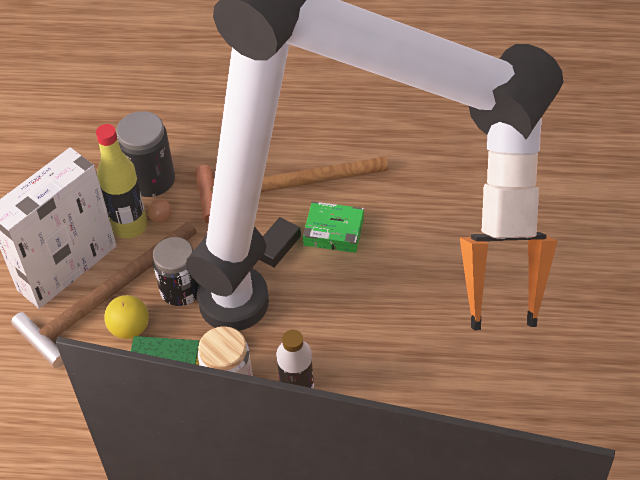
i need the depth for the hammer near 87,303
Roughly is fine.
6 ft
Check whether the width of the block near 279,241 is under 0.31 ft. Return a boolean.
True
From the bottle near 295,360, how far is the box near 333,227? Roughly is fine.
1 ft
